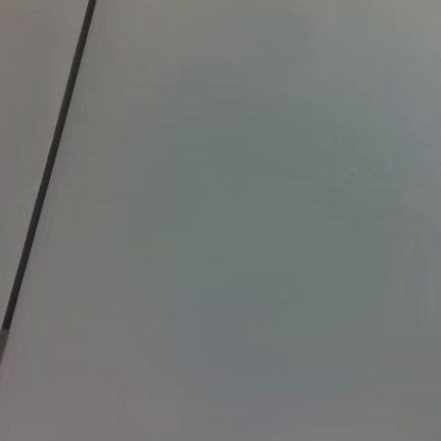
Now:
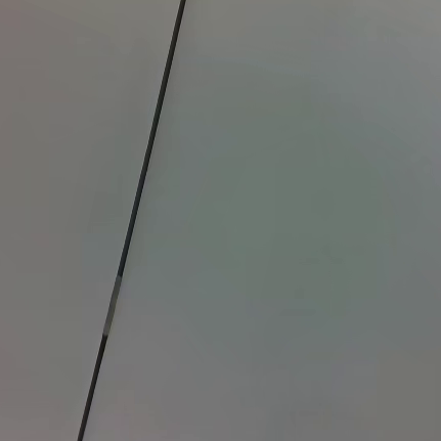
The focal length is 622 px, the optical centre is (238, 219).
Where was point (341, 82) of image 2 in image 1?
[302, 79]
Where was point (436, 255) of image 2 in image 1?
[418, 297]
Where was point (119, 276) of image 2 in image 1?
[4, 330]
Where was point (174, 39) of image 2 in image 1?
[88, 14]
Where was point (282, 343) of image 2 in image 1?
[228, 415]
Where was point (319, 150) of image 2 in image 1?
[276, 164]
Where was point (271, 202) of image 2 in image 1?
[214, 229]
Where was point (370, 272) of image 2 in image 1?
[339, 320]
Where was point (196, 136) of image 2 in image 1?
[117, 142]
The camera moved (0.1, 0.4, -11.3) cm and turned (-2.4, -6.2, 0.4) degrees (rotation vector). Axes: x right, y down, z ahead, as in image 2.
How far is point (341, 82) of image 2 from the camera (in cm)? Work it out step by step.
Same point in image 1: (302, 79)
Lens distortion: small
Without the rotation = (302, 79) rotated by (2.4, 6.2, -0.4) degrees = (371, 48)
Parallax in y = 48 - 82 = -34 px
Pixels from centre = 48 - 219 = -171 px
Depth = (focal length * move down - pixels from centre * move ahead) / parallax = (622 * 0.4 - (-171) * (-11.3)) / (-34) = (248.8 - 1932.3) / (-34) = -1683.5 / (-34) = 49.5 cm
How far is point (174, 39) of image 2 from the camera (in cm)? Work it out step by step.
Same point in image 1: (88, 14)
Lens distortion: small
Without the rotation = (88, 14) rotated by (2.4, 6.2, -0.4) degrees = (155, -10)
Parallax in y = -10 - 39 = -49 px
Pixels from centre = -10 - 219 = -229 px
Depth = (focal length * move down - pixels from centre * move ahead) / parallax = (622 * 0.4 - (-229) * (-11.3)) / (-49) = (248.8 - 2587.7) / (-49) = -2338.9 / (-49) = 47.7 cm
